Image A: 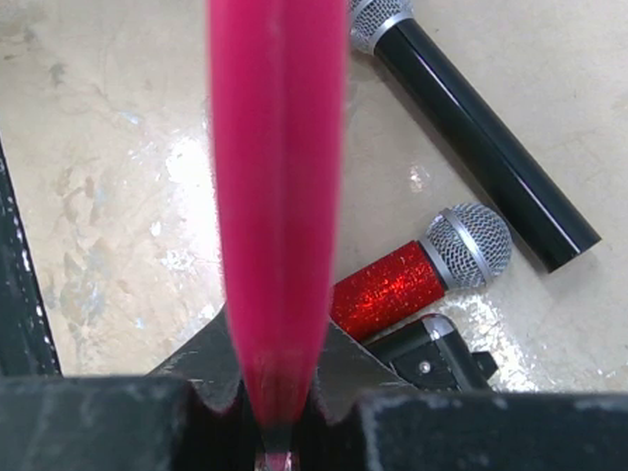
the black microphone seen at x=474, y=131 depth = 13.5 in.
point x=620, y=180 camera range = 13.7 in.
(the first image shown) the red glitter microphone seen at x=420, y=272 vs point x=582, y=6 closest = The red glitter microphone seen at x=420, y=272.
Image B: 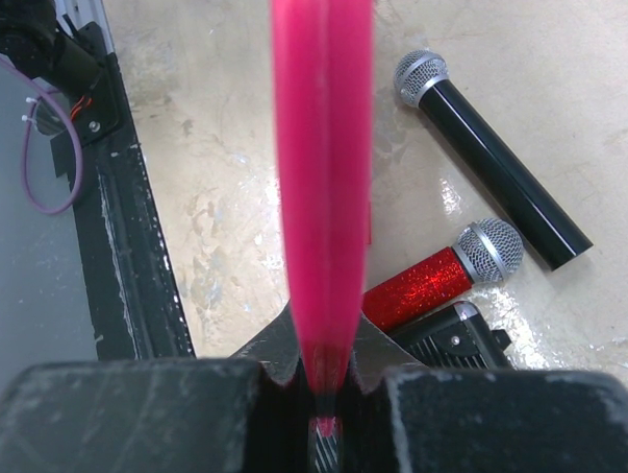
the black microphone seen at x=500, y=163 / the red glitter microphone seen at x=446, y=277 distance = 4.1 in.
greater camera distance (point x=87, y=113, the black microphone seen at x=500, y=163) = Point x=87, y=113.
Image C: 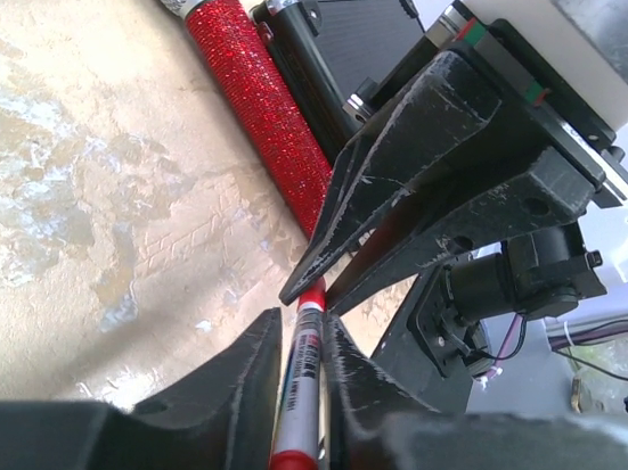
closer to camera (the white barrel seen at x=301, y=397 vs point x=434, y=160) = The white barrel seen at x=301, y=397.
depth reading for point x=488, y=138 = 5.4 in.
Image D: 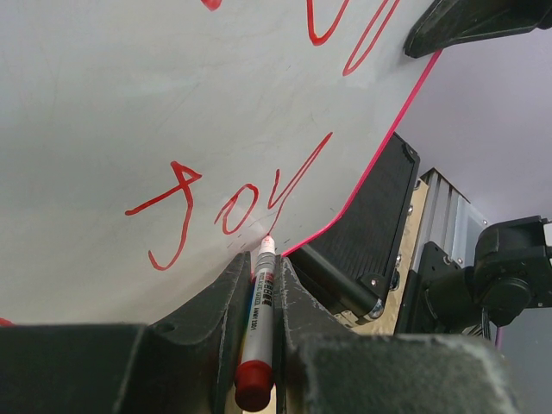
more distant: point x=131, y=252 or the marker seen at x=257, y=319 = Point x=131, y=252.
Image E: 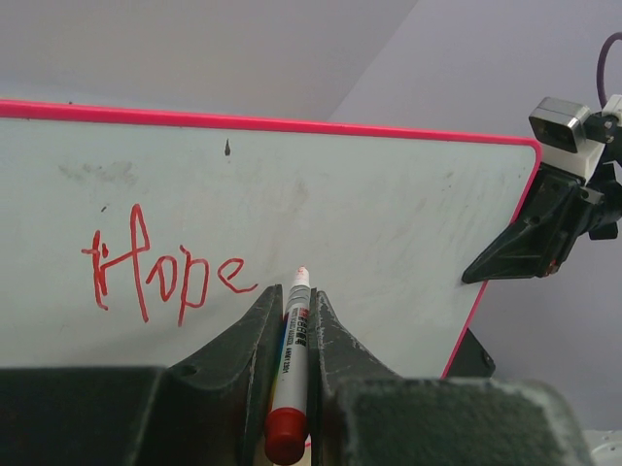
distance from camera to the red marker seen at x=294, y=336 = 4.6 in.
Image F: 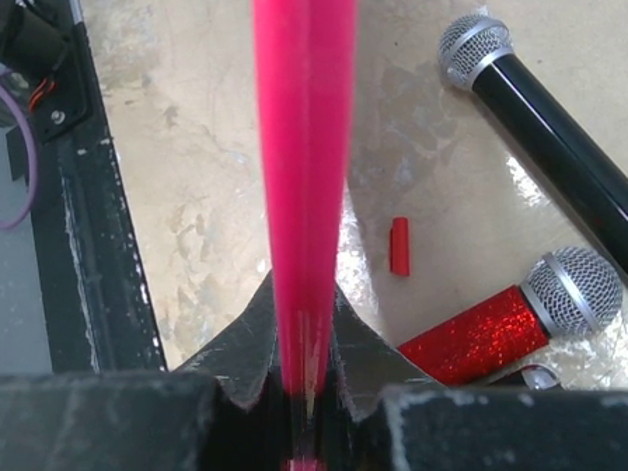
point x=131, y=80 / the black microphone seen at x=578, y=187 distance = 16.6 in.
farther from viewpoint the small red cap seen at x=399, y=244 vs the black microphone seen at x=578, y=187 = The small red cap.
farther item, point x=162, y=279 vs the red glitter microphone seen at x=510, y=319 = Point x=162, y=279.
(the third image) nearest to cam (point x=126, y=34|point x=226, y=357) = Point x=226, y=357.
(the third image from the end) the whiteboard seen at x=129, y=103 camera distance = 3.3 in.
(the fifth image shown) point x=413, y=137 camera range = 9.6 in.
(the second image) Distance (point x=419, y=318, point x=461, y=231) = 3.5 in.
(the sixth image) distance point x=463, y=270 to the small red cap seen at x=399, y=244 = 1.8 in.
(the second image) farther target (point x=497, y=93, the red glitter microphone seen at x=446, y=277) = Point x=497, y=93.
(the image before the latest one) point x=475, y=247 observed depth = 13.2 in.
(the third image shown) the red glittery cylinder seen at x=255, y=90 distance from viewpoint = 11.7 in.
